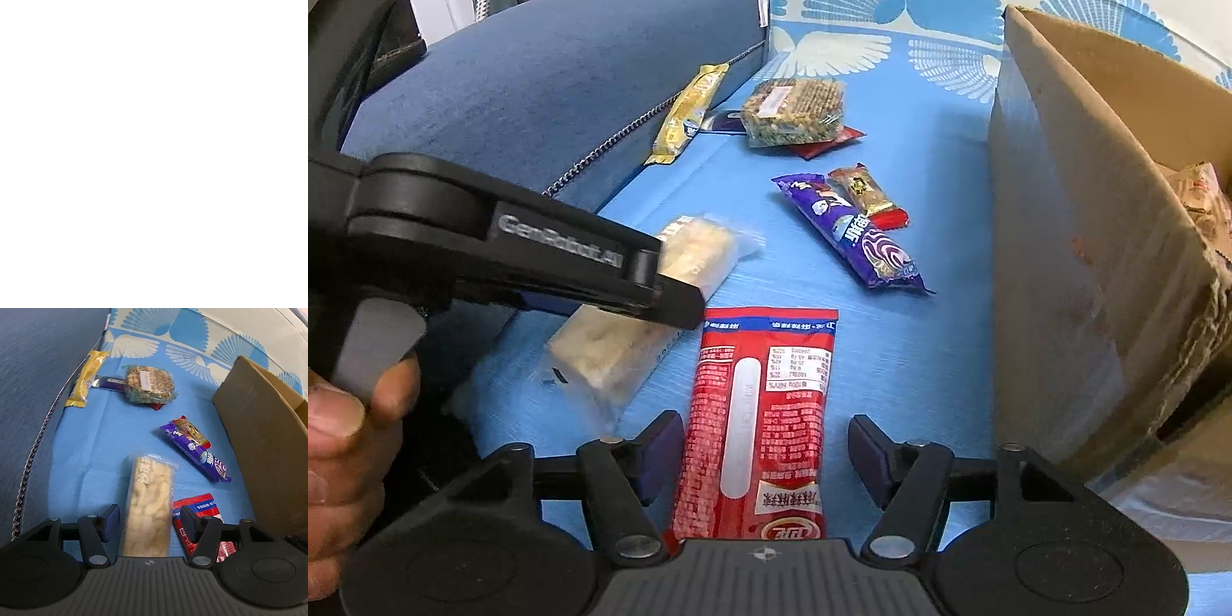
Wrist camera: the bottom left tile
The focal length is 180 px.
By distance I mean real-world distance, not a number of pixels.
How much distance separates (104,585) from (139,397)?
256mm

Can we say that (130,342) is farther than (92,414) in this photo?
Yes

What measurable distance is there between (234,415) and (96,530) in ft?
1.00

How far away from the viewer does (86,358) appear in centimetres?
26.0

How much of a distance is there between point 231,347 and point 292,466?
0.52 metres

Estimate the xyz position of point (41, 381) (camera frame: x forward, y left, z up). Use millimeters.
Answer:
(132, 109, 80)

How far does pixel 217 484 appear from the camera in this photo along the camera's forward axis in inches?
9.24

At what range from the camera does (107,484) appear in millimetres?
185

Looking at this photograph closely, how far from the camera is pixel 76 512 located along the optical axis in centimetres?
15.6

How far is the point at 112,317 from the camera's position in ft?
1.23

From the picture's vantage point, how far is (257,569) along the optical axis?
0.05 metres

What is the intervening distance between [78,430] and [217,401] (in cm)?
29.5

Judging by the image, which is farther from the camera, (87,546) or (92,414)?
(92,414)

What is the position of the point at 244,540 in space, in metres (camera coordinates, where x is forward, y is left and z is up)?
(0.068, -0.042, -0.036)

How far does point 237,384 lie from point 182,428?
0.523ft

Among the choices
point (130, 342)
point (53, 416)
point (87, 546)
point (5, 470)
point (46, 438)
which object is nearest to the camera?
point (87, 546)

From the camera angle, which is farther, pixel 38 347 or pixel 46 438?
pixel 46 438

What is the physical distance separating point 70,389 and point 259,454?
31.0cm

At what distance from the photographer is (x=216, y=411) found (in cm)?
35.3

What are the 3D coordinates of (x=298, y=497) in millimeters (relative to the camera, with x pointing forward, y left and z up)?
(155, -174, -41)

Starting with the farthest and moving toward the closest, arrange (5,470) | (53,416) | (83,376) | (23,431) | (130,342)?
(130,342), (83,376), (53,416), (23,431), (5,470)

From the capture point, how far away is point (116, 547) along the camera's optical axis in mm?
145

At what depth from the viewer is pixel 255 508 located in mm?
226
